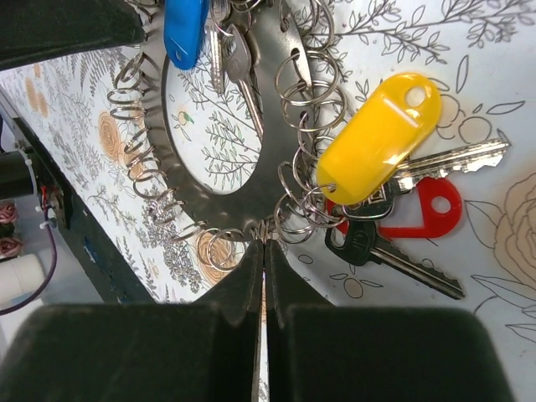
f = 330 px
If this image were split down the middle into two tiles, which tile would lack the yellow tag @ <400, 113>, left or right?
left
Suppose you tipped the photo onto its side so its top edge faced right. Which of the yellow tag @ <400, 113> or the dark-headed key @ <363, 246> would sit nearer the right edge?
the yellow tag
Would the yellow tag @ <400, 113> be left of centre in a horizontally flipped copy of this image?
yes
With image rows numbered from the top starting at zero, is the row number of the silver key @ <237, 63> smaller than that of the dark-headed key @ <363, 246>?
yes
